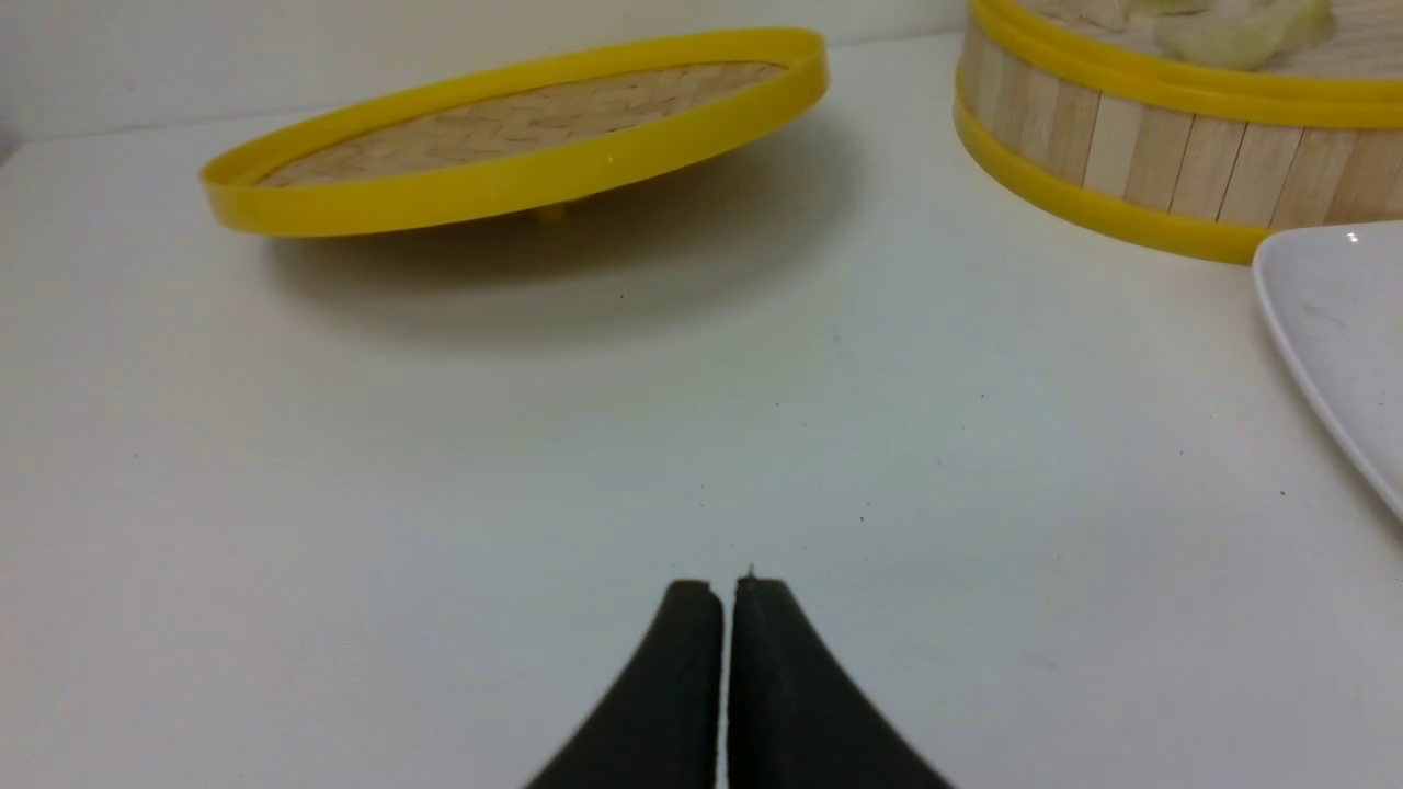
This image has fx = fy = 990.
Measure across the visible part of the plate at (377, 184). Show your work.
True size ≈ 22.9 cm
Edge pixels: (209, 200), (827, 77)
Size in the image = √((827 - 209)² + (200 - 77)²) = 630 px
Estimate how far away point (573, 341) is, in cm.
38.2
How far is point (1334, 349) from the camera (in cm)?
33.8
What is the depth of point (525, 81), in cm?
53.1
